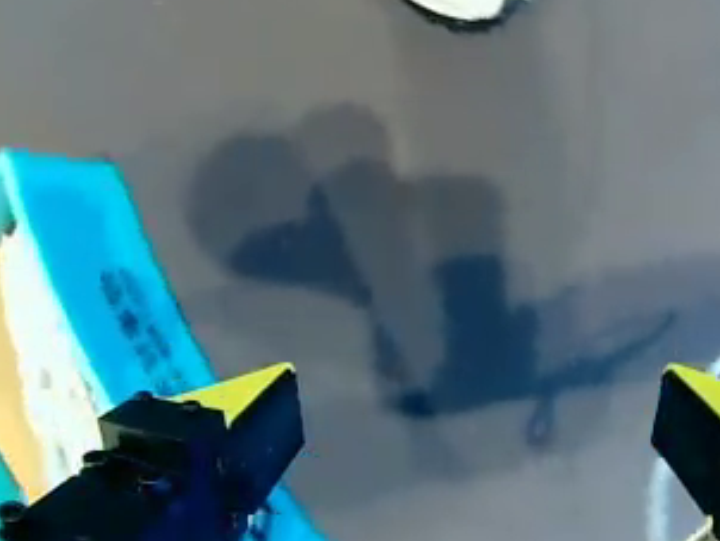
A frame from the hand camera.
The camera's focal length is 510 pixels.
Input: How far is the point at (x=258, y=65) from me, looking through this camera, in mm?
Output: 350
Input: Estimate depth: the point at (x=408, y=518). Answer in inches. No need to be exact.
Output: 16
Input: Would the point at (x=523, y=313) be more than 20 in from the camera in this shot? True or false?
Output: False.
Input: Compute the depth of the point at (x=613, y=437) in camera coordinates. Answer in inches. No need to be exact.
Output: 16
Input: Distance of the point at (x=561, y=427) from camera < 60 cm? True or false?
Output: True.
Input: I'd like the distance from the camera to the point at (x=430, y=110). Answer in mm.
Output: 355
